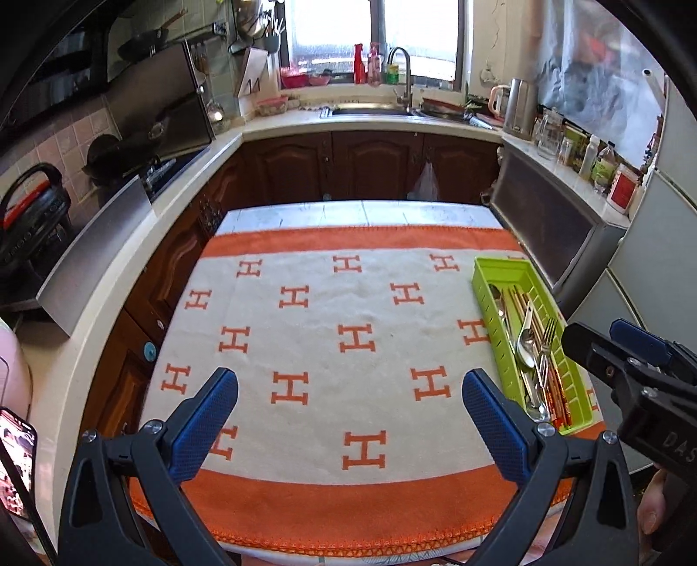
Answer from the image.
### Looking at this photo, is the surface at (x=458, y=508) farther from the camera than the surface at (x=342, y=315)? Yes or no?
no

### How far back from the lens is the surface at (x=174, y=183), in inches? A rough figure will do.
22 inches from the camera.

### How far does the surface at (x=452, y=293) lie from the point of view of this shot, in inches? A rough figure will do.
Its depth is about 16 inches.

### Estimate how far from the lens the surface at (x=273, y=422) is. Give it in inches. A rough figure will do.
11 inches.

### Depth reading at the surface at (x=120, y=315), in inches? A rough figure will do.
Roughly 13 inches from the viewpoint.

